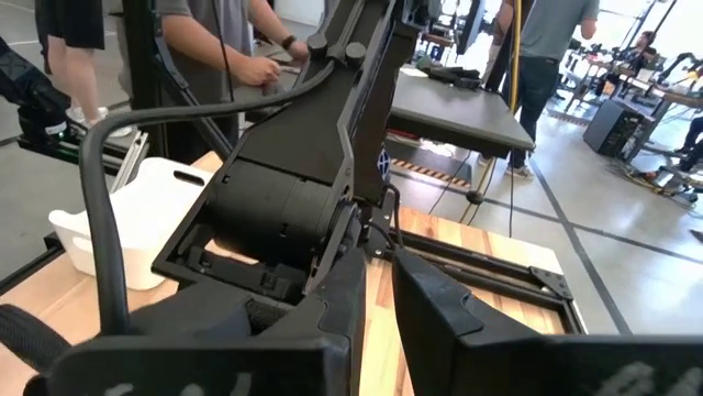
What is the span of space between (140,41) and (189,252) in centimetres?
47.3

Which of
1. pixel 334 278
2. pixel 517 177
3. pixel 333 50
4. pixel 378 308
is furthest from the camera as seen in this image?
pixel 517 177

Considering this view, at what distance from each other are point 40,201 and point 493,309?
2.19m

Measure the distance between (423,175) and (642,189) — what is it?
8.353 feet

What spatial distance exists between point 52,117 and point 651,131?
16.610ft

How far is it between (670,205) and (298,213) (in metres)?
4.47

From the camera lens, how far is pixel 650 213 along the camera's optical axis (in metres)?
3.12

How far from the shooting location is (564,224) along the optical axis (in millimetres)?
2638

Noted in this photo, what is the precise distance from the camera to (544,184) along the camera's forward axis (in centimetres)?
319.8

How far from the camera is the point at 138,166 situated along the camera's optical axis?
57.4 cm

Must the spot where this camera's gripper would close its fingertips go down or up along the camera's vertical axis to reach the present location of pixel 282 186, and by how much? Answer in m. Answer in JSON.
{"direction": "up", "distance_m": 0.025}

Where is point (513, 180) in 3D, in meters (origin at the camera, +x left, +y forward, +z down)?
(-1.434, 3.077, -0.165)

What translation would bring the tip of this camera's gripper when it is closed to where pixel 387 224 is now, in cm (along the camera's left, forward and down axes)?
(-5.9, 51.7, 2.5)

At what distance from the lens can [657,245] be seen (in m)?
2.65

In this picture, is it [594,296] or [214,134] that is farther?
[594,296]

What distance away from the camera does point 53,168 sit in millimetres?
1898

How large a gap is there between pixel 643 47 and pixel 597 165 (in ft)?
4.95

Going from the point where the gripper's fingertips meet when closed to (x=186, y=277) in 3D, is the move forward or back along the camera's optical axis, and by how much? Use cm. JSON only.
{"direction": "forward", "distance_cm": 5.1}

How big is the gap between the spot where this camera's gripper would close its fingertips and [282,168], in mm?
92

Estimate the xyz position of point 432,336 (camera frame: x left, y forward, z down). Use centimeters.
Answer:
(-1.7, 7.3, 2.8)

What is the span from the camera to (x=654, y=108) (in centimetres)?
397.7

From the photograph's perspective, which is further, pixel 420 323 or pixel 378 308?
pixel 378 308

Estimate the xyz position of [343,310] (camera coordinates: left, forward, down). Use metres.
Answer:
(0.001, 0.067, 0.021)

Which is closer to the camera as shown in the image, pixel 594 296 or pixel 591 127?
pixel 594 296

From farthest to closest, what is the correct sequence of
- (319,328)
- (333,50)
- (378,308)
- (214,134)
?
(214,134)
(378,308)
(333,50)
(319,328)

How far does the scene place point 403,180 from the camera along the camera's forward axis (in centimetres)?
263.3

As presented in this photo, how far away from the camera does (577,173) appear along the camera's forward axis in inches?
142.52
